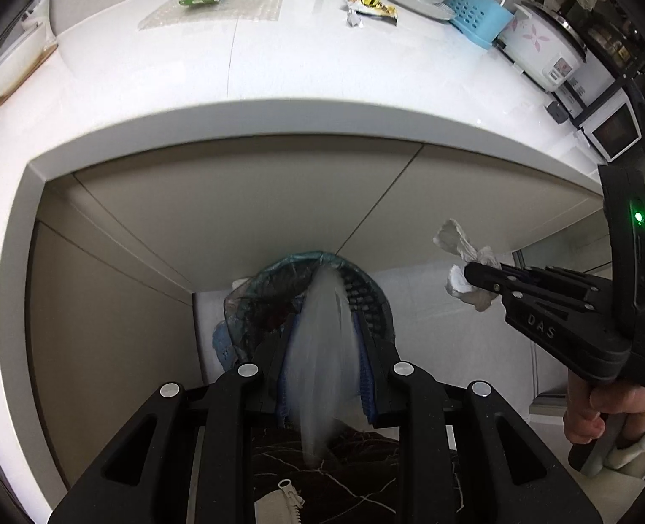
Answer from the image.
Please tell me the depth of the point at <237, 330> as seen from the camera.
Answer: 39.5 centimetres.
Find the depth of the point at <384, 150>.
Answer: 26.0 centimetres.
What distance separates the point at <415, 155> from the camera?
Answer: 27.5 centimetres.
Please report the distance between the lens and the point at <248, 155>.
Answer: 23.2 centimetres.
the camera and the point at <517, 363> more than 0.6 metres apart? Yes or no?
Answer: Yes.
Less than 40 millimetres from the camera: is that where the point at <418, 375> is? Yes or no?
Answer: No.
